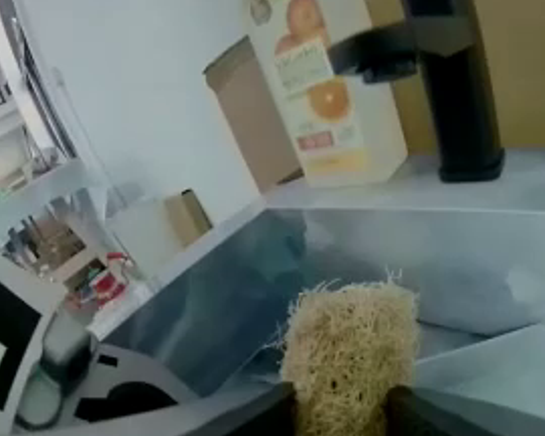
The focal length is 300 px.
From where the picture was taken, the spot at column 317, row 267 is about thirty-four centimetres away.
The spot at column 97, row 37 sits eighty-eight centimetres from the camera.
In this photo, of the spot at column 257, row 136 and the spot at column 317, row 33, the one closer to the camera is the spot at column 317, row 33.
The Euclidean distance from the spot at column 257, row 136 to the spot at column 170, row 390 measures forty-five centimetres.
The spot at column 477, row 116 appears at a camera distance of eighteen centimetres.
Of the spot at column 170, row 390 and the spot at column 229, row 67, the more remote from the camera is the spot at column 229, row 67.
